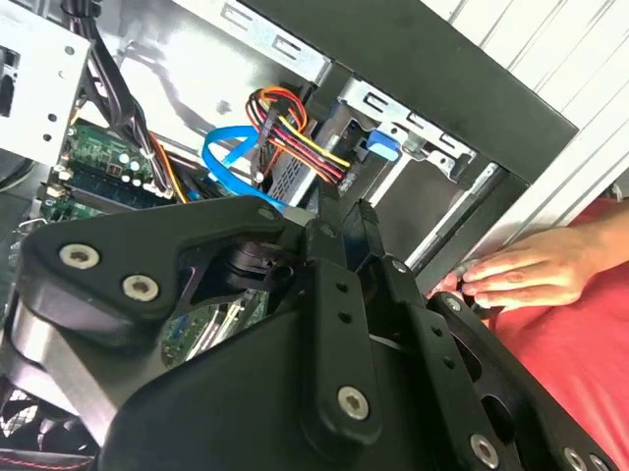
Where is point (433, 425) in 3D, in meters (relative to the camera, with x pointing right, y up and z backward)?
(0.022, -0.035, -0.070)

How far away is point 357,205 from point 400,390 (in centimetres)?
8.6

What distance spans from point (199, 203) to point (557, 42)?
392 mm

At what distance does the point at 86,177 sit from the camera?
320 mm

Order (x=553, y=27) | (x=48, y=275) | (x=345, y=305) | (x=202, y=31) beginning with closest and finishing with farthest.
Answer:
(x=48, y=275) < (x=345, y=305) < (x=202, y=31) < (x=553, y=27)

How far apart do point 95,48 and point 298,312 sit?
17.2 cm

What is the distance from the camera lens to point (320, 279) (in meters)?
0.090

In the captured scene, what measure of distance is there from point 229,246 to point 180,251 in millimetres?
21

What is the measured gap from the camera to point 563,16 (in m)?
0.338

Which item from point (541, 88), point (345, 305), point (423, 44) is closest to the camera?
point (345, 305)

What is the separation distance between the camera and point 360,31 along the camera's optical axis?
15.6cm

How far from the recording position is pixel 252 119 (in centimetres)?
20.7

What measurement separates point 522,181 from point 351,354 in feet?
0.601

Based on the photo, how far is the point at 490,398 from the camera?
0.099m

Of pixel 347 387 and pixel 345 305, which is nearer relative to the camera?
pixel 347 387

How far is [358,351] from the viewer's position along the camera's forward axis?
0.243 feet

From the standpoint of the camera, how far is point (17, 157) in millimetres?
312

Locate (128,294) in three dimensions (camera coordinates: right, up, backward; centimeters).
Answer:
(-3.1, -1.0, -6.6)

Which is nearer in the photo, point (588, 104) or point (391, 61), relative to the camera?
point (391, 61)

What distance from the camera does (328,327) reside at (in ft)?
0.251

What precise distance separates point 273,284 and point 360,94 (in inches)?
4.09

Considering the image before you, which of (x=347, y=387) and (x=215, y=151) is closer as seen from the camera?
(x=347, y=387)

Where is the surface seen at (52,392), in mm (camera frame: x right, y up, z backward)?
(-50, -31, -74)
